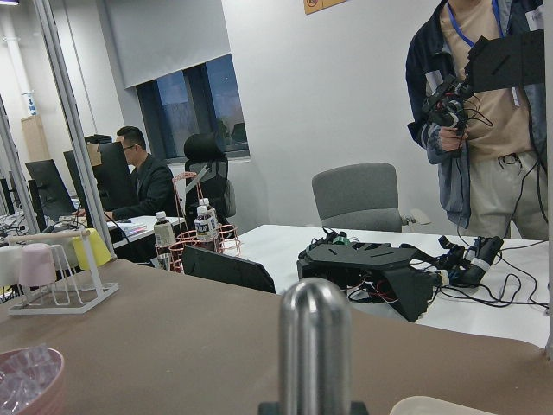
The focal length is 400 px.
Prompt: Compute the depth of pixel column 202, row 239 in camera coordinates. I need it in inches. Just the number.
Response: 50.2

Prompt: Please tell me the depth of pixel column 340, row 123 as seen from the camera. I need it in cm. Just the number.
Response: 275.4

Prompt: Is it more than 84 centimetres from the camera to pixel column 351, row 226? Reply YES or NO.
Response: YES

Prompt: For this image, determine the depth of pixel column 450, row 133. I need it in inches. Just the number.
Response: 51.4

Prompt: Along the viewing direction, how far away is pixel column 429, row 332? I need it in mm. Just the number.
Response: 601

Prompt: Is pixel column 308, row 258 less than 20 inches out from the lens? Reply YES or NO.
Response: NO

